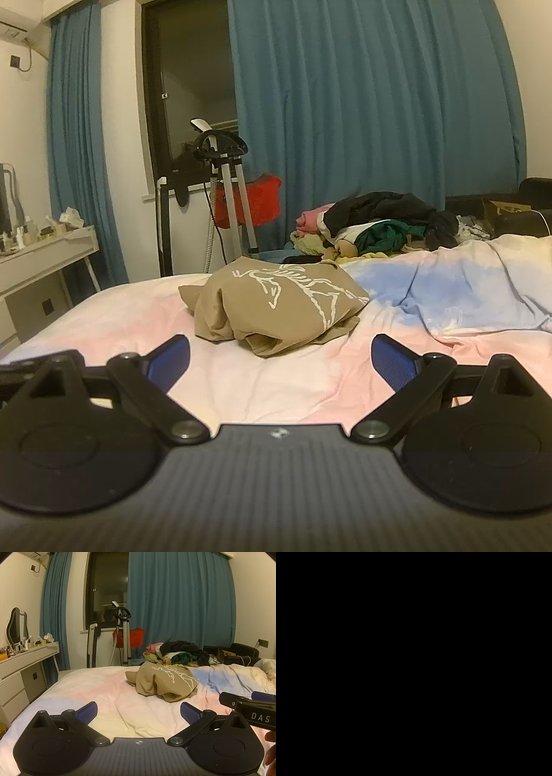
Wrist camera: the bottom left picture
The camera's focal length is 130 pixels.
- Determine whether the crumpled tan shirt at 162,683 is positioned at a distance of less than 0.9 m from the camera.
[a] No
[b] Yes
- [b] Yes
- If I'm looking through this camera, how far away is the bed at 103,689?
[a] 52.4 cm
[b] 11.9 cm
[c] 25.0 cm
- [a] 52.4 cm
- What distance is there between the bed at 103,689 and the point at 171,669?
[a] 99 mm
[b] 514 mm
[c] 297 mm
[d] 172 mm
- [c] 297 mm
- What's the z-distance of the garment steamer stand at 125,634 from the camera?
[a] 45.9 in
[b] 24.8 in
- [a] 45.9 in
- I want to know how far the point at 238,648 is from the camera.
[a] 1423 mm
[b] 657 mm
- [a] 1423 mm
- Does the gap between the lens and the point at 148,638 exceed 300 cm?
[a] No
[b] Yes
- [a] No
